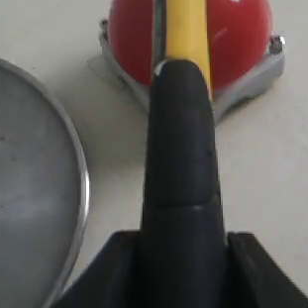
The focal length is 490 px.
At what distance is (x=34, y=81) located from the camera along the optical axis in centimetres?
29.7

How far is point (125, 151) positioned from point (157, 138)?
17.9 centimetres

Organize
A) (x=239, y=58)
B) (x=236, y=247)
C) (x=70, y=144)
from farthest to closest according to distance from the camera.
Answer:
(x=70, y=144)
(x=239, y=58)
(x=236, y=247)

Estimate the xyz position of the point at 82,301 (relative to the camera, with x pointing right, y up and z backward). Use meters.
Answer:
(-0.012, -0.025, -0.084)

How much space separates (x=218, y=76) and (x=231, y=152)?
0.179ft

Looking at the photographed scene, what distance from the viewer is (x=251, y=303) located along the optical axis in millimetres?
87

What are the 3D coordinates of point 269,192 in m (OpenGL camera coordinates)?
(0.064, -0.021, -0.269)

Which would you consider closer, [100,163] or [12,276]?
[12,276]

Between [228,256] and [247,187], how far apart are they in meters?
0.17

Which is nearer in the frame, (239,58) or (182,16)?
(182,16)

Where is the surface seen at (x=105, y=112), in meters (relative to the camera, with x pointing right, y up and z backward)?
(-0.030, 0.026, -0.302)

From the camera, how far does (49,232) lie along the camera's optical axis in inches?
10.41

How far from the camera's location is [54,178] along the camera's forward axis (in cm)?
27.6

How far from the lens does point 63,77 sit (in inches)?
12.46

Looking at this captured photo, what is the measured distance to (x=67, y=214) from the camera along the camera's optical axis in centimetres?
26.4

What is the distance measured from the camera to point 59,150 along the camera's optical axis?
280mm

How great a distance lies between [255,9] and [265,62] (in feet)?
0.12

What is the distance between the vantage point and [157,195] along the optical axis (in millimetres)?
102

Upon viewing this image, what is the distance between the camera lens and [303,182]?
0.27 m

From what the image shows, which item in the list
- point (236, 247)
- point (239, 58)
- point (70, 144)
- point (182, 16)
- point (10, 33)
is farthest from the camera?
point (10, 33)

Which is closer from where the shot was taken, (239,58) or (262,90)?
(239,58)

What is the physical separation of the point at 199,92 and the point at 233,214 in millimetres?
160
